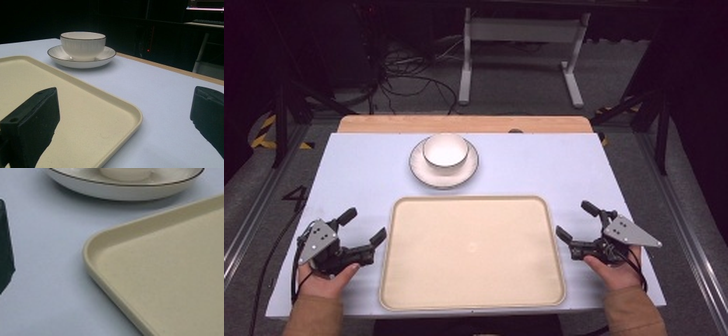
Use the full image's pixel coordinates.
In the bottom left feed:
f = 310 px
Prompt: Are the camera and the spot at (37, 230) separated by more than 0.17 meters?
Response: yes

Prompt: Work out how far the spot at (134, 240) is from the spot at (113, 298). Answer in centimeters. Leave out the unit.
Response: 7.4

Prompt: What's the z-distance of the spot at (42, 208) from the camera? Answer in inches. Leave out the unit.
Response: 11.3

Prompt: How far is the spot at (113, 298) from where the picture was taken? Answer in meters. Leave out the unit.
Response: 0.180

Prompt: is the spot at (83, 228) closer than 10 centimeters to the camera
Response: no

